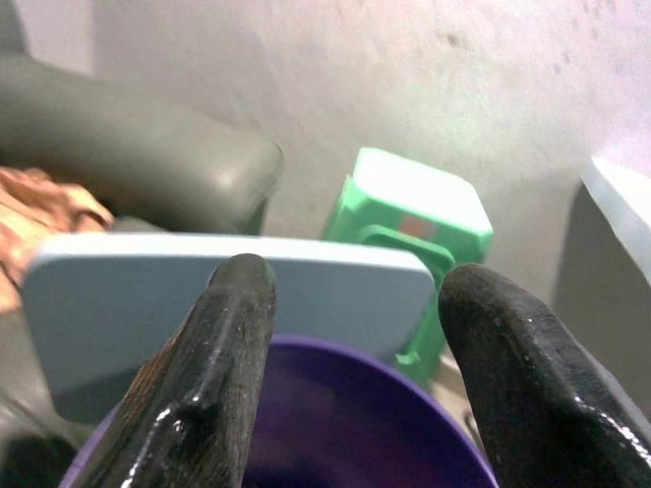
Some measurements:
Which of the two, the surface at (18,93) or the surface at (273,21), is further from the camera?
Answer:
the surface at (273,21)
Say which is nearer to the lens: the surface at (71,449) or the surface at (93,264).
Answer:
the surface at (93,264)
If I'm looking through this camera, how far away is the surface at (461,120)? Report lengths in millimetres.
Answer:
920 millimeters
